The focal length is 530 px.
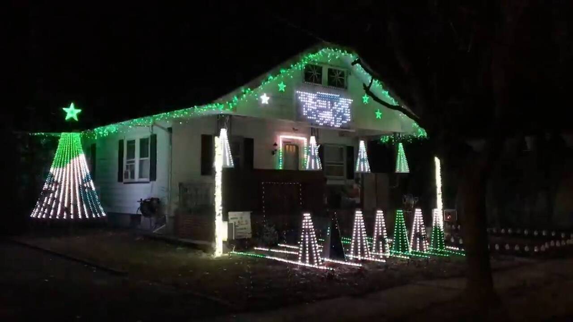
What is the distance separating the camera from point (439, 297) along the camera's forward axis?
8.63 m

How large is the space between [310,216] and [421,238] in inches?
140

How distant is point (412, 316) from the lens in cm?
751

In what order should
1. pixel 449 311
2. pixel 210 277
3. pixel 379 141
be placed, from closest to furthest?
pixel 449 311 → pixel 210 277 → pixel 379 141

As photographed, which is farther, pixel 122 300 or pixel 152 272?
pixel 152 272

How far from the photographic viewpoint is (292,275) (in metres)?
10.3

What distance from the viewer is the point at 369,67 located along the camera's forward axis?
9.62 meters

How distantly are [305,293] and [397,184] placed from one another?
11.9 m

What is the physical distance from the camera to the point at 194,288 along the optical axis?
914 centimetres

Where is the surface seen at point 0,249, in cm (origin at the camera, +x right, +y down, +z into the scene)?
(-775, 239, 1436)

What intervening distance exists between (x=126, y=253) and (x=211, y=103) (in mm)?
4262

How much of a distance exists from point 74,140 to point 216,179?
8.27 meters

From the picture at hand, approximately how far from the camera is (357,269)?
11.0 metres

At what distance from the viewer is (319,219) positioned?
14.8 metres

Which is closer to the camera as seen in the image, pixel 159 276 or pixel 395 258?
pixel 159 276

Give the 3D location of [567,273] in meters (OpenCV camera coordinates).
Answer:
(5.71, 2.29, 10.77)

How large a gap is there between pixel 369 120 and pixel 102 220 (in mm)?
10728

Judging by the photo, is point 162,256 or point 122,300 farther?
point 162,256

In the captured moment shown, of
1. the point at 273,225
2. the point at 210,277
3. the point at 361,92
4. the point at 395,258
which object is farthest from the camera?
the point at 361,92

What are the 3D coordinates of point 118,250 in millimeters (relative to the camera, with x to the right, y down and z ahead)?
(-4299, 2290, 13594)

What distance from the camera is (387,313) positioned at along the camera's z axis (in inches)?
301

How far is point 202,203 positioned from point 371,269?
647cm

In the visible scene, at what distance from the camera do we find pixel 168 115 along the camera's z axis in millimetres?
14227
